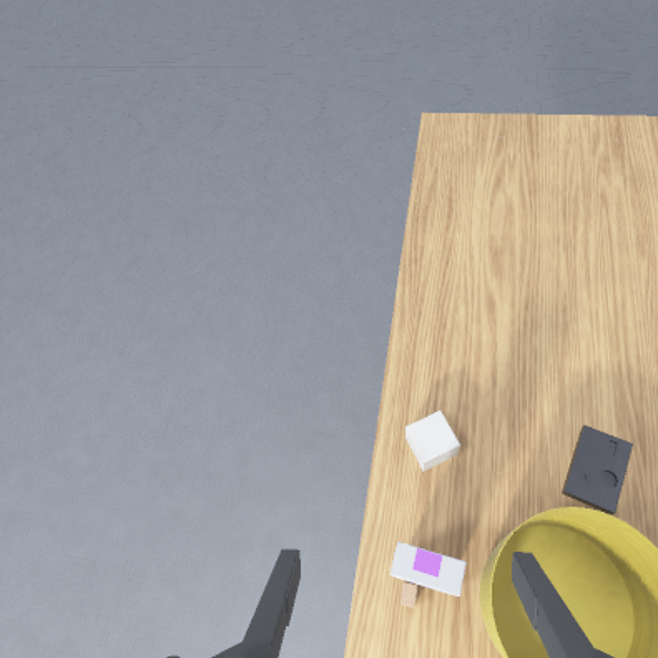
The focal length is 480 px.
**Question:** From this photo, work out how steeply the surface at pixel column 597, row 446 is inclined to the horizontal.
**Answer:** 1°.

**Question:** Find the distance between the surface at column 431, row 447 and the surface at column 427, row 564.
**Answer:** 18.3 centimetres.

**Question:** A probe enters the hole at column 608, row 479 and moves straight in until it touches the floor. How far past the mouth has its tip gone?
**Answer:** 0.6 centimetres.

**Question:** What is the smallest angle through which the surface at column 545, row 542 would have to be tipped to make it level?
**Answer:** 0°.

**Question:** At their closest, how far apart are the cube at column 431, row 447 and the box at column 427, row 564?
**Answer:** 9.3 centimetres.

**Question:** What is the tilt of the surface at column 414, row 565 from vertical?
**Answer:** 90°.

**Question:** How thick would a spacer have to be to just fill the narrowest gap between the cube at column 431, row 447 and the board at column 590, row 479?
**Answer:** 11.9 centimetres.

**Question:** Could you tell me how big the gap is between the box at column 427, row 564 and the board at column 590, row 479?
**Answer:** 14.8 centimetres.

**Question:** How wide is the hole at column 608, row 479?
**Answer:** 1.9 centimetres.

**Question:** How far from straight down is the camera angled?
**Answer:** 30°.

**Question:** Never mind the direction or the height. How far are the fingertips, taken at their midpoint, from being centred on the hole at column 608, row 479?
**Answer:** 23.8 centimetres.

